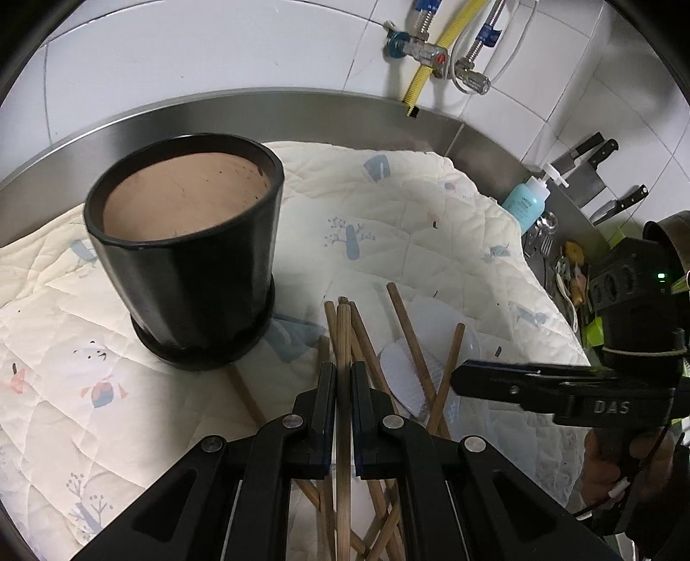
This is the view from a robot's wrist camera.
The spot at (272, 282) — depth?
19.3 centimeters.

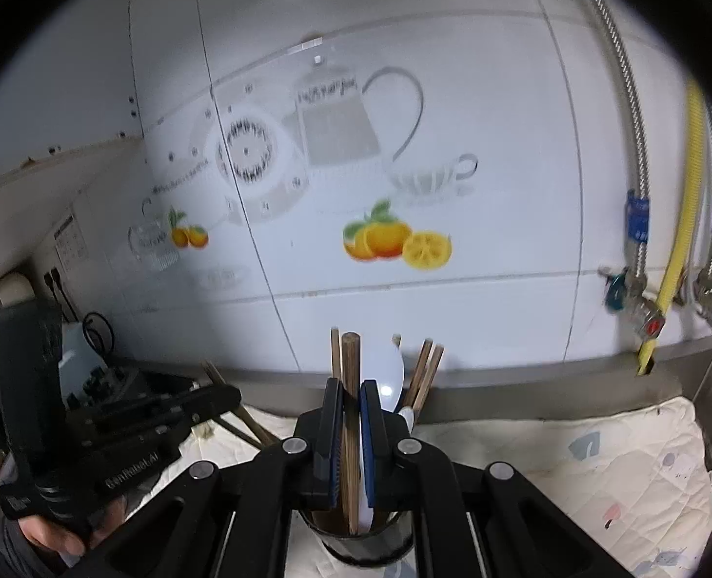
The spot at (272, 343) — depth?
36.5 centimeters.

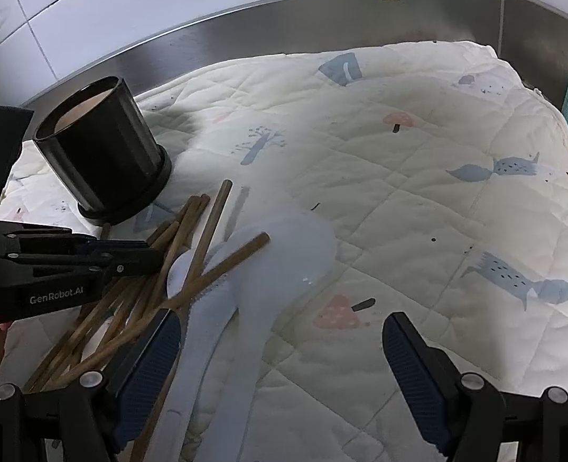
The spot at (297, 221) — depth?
23.8 centimeters.

